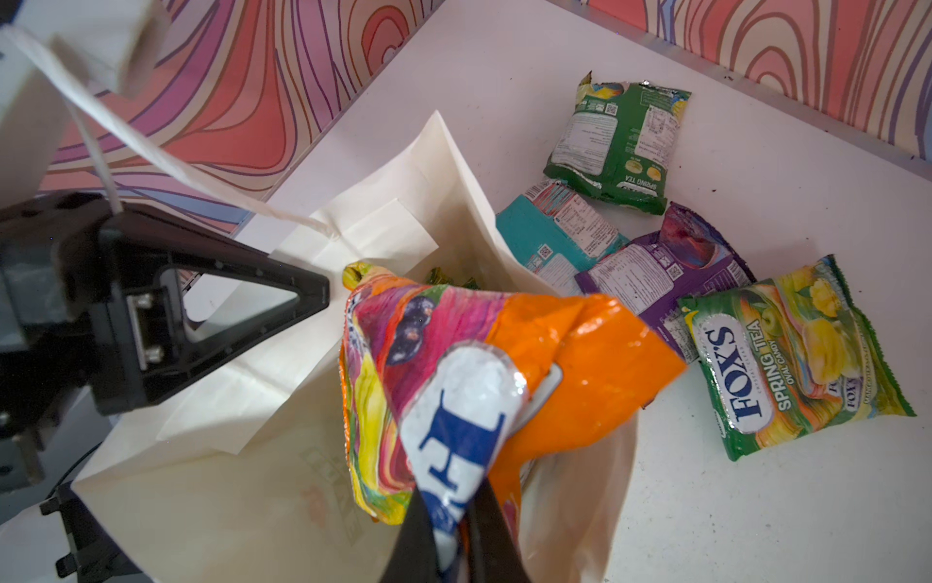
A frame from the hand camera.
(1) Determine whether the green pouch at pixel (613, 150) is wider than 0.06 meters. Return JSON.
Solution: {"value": true}
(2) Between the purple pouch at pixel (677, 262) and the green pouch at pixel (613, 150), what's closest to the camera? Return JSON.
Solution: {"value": "purple pouch"}
